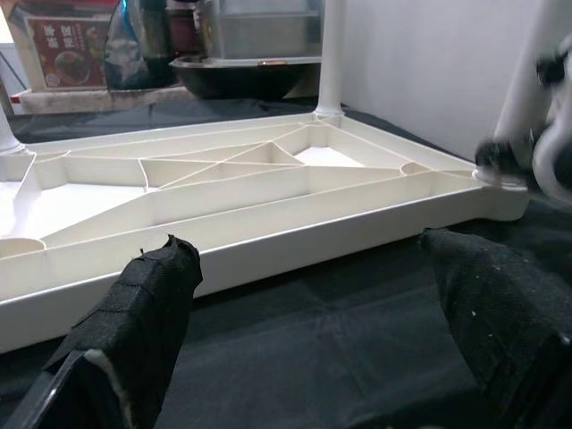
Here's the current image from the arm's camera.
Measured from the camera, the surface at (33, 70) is 40.1 inches away.
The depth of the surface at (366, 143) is 18.7 inches.
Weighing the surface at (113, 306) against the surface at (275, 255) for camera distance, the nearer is the surface at (113, 306).
